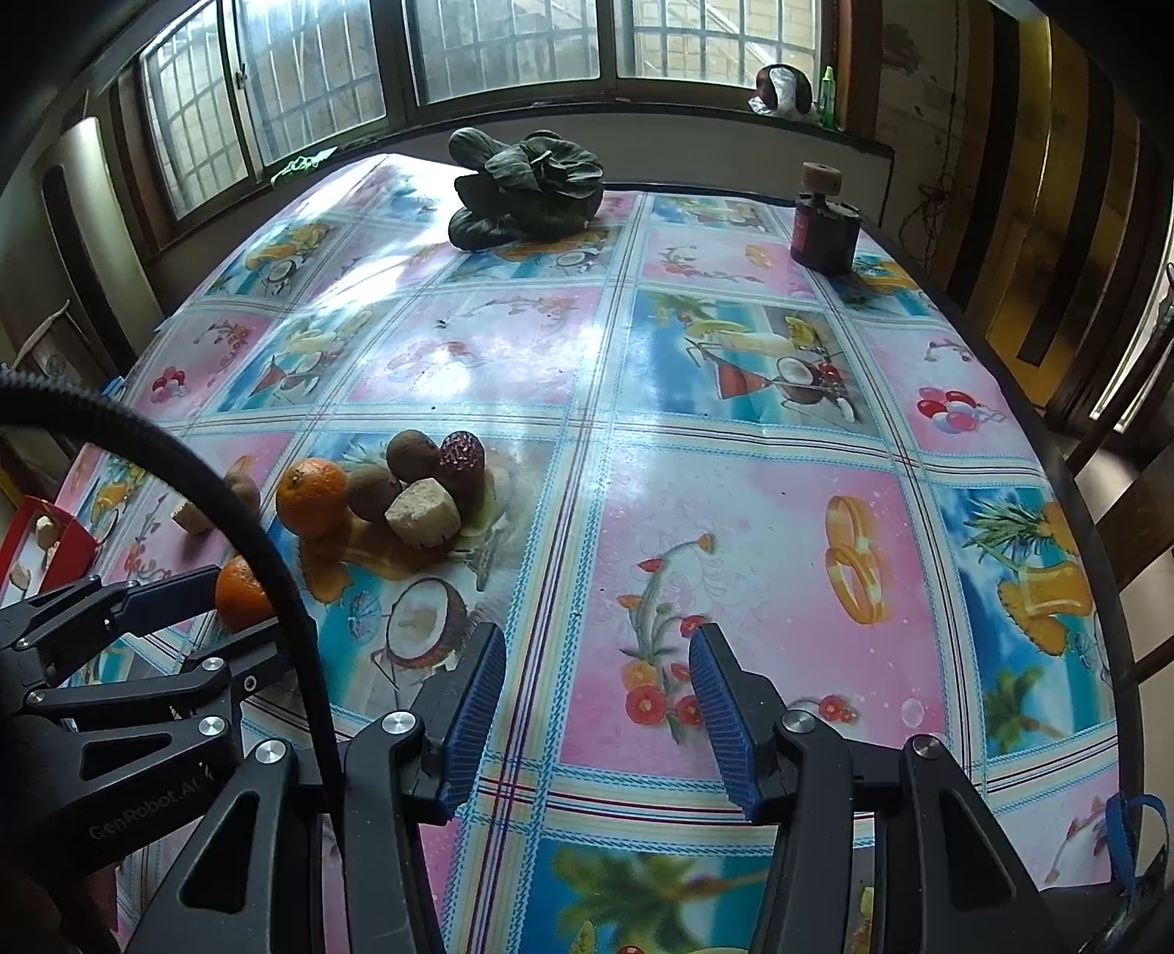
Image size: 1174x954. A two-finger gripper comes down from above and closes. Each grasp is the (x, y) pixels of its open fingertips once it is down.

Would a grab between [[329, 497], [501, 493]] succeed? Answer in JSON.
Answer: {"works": false, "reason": "finger_hits_object"}

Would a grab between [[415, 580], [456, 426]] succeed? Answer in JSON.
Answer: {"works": true}

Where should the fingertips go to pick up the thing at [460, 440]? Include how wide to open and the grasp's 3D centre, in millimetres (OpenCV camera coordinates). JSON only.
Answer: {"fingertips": [[379, 584], [431, 426]], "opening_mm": 79, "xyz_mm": [-73, -11, 168]}

